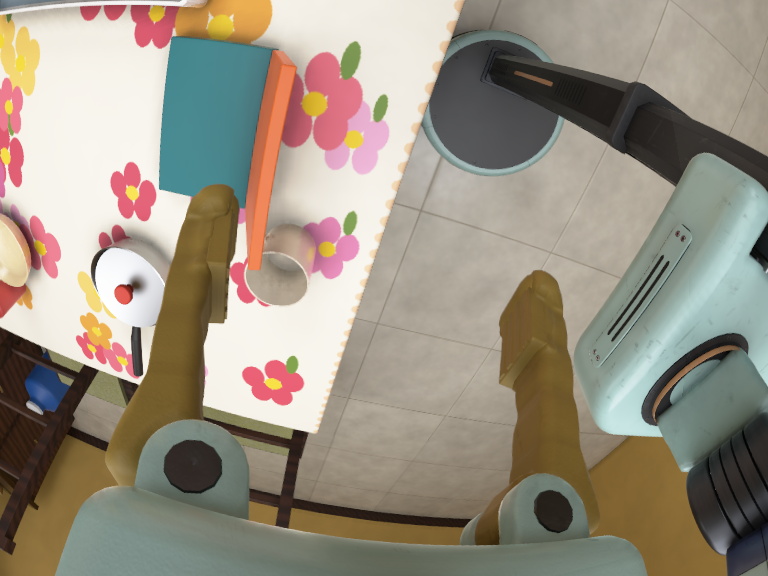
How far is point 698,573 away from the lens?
1.261 metres

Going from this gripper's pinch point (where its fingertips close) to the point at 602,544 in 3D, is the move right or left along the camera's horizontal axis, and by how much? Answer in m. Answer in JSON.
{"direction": "right", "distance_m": 0.036}

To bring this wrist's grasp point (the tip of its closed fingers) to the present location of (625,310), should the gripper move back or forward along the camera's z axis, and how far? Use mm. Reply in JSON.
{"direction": "forward", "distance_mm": 124}

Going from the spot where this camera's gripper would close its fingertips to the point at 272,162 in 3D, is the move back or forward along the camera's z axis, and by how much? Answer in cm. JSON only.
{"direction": "forward", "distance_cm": 20.4}

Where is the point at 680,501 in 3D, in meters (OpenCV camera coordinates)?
(1.824, 1.313, 1.640)

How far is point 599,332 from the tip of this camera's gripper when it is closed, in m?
0.239

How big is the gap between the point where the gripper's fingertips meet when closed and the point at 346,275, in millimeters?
473

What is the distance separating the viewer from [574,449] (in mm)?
77

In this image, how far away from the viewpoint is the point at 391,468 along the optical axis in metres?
2.437

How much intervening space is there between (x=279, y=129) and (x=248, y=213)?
0.149 metres

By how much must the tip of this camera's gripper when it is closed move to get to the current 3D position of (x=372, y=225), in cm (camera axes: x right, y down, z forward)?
(-1.5, -8.0, 41.8)

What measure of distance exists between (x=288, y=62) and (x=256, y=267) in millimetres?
216

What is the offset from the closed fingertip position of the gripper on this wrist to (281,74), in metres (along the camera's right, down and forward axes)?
(-0.086, -0.172, 0.153)

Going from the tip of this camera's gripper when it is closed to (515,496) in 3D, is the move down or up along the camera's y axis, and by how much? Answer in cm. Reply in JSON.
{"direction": "down", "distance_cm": 4.9}

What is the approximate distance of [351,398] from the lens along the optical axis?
77.66 inches

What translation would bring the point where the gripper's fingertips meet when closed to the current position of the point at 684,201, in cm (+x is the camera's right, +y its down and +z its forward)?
(21.5, -5.2, 7.9)

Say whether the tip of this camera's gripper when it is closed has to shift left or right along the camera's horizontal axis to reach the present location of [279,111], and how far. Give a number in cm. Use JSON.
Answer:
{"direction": "left", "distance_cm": 9.1}

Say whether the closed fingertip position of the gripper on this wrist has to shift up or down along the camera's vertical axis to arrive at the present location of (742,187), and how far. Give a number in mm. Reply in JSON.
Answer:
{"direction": "up", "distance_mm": 53}

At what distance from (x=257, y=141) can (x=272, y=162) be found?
0.317 feet

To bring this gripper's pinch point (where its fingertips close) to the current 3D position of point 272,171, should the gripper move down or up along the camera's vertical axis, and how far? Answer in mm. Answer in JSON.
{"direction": "up", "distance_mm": 100}
